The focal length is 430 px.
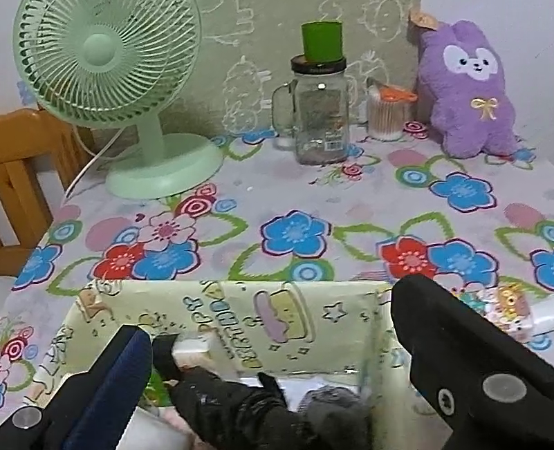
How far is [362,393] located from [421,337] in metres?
0.186

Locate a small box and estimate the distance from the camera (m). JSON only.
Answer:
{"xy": [195, 349], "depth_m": 0.242}

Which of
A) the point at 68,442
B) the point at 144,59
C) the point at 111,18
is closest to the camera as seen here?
the point at 68,442

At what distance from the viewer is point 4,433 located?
2.62 inches

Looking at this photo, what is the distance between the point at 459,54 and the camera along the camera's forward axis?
1.773 feet

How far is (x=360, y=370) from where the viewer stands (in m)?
0.264

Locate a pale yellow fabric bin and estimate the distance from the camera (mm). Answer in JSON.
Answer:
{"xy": [225, 321], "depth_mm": 258}

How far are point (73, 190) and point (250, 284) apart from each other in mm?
444

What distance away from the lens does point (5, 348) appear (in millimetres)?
333

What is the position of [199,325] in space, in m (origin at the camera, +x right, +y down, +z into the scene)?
(-0.049, 0.063, 0.260)

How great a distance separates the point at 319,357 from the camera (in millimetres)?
265

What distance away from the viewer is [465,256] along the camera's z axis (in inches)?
15.32

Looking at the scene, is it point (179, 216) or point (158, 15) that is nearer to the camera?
point (158, 15)

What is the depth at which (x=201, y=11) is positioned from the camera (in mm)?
573

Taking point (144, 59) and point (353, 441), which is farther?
point (144, 59)

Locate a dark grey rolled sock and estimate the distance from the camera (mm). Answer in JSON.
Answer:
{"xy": [335, 413], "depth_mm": 209}

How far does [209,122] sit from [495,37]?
0.503 metres

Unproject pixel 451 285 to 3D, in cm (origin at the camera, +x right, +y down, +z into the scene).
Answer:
(15.8, 5.5, 36.0)

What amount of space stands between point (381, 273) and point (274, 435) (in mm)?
231

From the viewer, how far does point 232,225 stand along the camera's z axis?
46.9cm
